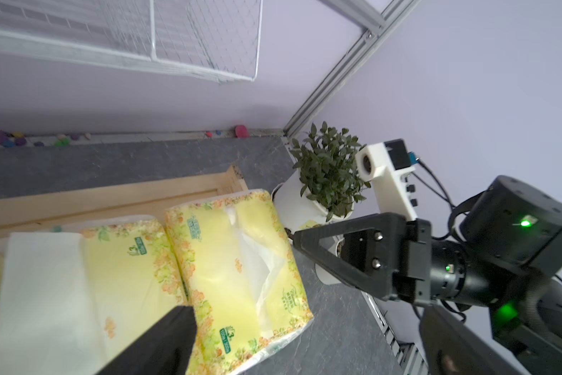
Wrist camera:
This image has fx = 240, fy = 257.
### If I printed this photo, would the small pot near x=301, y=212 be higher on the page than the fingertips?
Yes.

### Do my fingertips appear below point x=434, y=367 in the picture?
No.

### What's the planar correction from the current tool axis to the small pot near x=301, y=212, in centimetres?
Left 0.3cm and down 20.3cm.

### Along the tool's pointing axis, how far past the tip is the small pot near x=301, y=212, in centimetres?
Approximately 37.6cm.

